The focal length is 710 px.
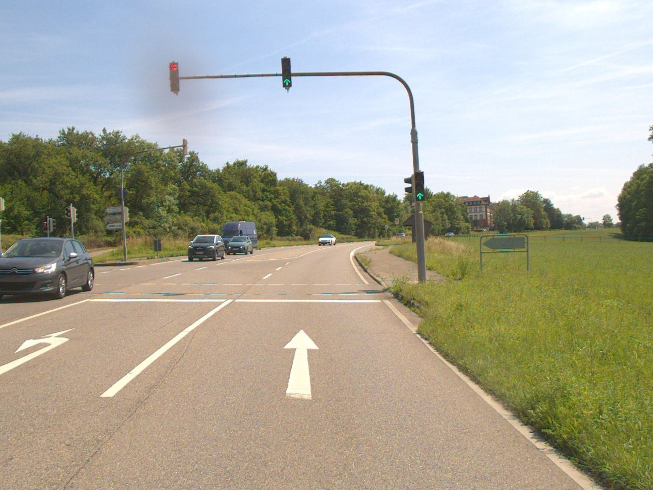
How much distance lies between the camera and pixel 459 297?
12444 millimetres

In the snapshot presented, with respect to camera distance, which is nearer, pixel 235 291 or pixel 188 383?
pixel 188 383

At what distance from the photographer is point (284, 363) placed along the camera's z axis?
8539mm

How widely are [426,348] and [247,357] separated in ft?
8.25

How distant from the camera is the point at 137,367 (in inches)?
324

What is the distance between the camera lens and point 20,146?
209 ft

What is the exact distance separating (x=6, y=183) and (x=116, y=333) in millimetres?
60526

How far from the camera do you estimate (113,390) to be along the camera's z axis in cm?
704

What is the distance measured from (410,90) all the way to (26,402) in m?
16.3

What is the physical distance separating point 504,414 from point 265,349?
13.1 ft

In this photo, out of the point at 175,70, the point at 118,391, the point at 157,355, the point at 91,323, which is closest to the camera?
the point at 118,391

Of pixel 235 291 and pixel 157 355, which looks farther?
pixel 235 291

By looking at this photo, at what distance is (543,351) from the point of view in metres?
8.05

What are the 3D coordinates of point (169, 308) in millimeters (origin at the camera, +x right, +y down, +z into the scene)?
(-3291, 1276, 14847)

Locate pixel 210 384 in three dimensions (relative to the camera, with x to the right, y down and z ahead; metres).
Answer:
(-1.20, 1.38, 7.37)

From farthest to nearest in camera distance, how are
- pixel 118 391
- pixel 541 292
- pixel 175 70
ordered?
1. pixel 175 70
2. pixel 541 292
3. pixel 118 391

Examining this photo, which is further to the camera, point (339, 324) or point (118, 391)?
point (339, 324)

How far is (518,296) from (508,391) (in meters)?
6.55

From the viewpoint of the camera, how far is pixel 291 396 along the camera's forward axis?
6925mm

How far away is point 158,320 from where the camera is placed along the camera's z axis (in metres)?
12.8

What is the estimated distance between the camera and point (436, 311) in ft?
38.9

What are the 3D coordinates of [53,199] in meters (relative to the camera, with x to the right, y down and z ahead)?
(-25.74, -4.07, 66.10)

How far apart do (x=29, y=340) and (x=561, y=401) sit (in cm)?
770
